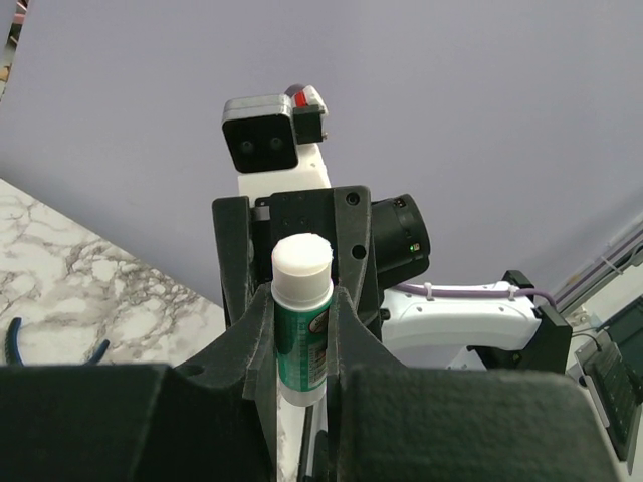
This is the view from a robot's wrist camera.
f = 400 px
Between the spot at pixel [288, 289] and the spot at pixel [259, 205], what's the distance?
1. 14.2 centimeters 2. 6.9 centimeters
1
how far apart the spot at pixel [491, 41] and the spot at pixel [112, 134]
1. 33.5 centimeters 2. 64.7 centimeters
2
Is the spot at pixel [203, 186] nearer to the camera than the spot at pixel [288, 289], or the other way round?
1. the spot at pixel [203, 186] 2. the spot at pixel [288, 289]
2
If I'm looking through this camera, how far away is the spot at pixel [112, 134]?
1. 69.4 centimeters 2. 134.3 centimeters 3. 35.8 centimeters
1
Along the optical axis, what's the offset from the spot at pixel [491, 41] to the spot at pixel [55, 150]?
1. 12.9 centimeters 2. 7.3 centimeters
1
